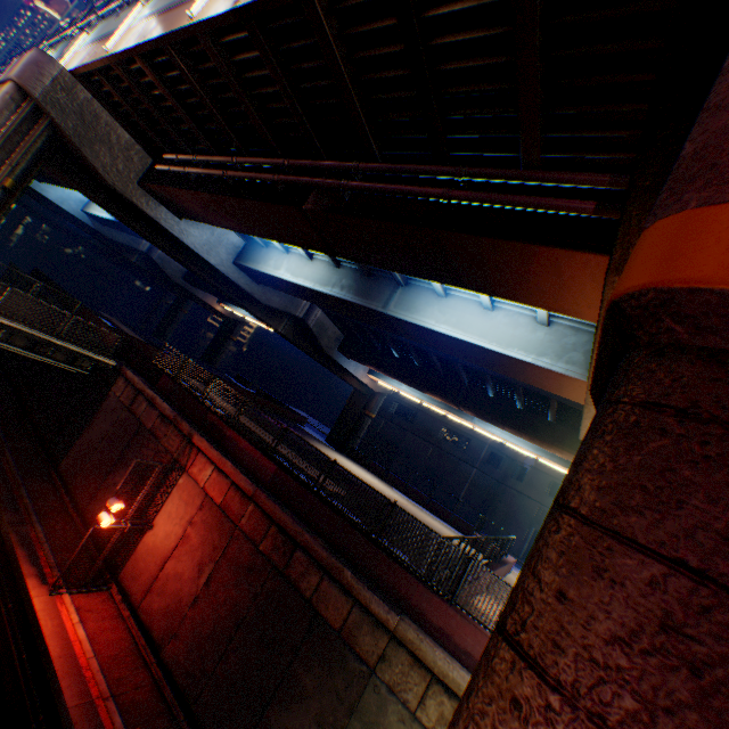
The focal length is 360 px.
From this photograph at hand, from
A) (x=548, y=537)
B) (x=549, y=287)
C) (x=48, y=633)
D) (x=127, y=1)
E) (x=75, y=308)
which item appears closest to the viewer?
(x=548, y=537)

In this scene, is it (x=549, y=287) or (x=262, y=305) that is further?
(x=262, y=305)

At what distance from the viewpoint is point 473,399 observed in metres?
22.4

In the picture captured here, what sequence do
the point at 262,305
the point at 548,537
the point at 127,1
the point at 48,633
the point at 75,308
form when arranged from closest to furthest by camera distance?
the point at 548,537
the point at 48,633
the point at 127,1
the point at 262,305
the point at 75,308

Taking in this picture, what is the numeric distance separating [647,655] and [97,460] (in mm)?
21622

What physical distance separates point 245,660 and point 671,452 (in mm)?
13331

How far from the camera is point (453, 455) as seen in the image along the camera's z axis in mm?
42406

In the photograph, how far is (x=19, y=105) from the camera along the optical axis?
12.4m

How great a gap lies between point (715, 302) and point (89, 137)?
18.8m

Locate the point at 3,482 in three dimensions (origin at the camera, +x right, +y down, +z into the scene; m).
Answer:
(-15.62, 5.11, 15.79)

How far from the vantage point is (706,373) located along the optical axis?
1036 mm

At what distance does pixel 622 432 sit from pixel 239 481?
1344cm

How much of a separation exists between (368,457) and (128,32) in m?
31.9

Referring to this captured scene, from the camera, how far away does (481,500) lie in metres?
41.2

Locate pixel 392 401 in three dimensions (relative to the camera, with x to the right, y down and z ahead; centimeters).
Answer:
(372, 494, 4862)

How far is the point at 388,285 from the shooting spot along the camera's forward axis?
14211 millimetres

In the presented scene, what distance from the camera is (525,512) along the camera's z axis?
122 feet

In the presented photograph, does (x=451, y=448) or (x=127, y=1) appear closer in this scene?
(x=127, y=1)

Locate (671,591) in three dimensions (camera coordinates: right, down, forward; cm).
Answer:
(75, 55, 89)

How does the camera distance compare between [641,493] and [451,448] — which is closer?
[641,493]

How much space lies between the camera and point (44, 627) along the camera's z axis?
429 inches

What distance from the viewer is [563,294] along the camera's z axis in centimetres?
684

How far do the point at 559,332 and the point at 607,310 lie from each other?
10.4 meters
